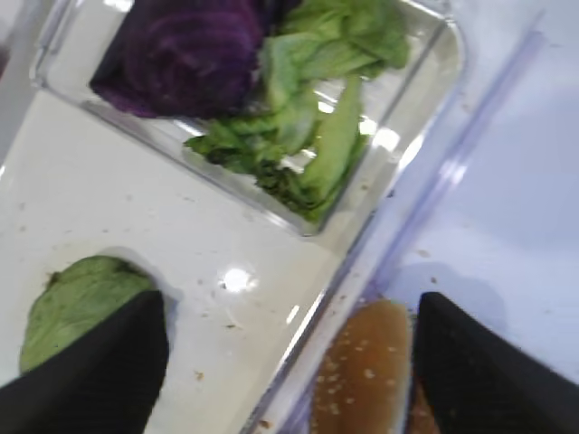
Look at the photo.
(1) In the wrist camera image, what side-to-side and up-down translation aligns the tool tip with the cabbage at pixel (182, 56)?
Solution: Left: 58 mm / up: 60 mm
(2) Would a 300 mm advance of the TCP along its approach vector fall short of the cabbage at pixel (182, 56)?
Solution: No
